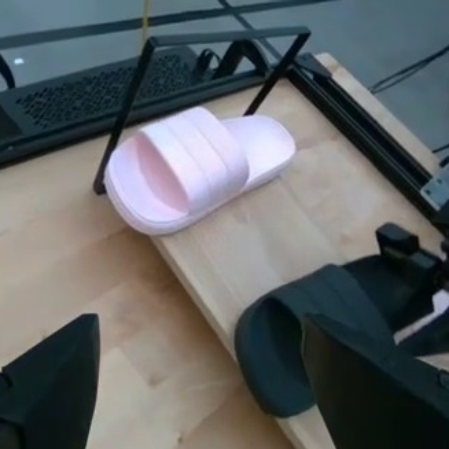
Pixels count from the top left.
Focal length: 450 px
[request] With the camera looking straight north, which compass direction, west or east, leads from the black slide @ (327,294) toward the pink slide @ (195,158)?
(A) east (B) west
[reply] B
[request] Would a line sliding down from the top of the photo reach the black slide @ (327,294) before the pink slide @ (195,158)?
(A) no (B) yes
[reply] A
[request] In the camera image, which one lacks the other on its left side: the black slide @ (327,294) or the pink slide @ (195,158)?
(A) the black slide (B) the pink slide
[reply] B
